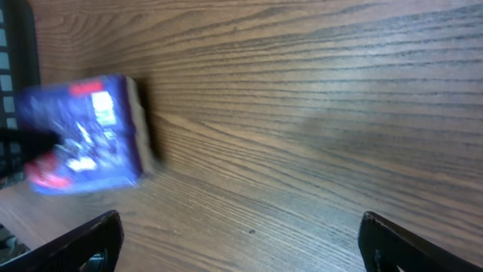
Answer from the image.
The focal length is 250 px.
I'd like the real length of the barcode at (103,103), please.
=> 3.8 cm.
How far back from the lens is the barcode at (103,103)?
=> 27.2 cm.
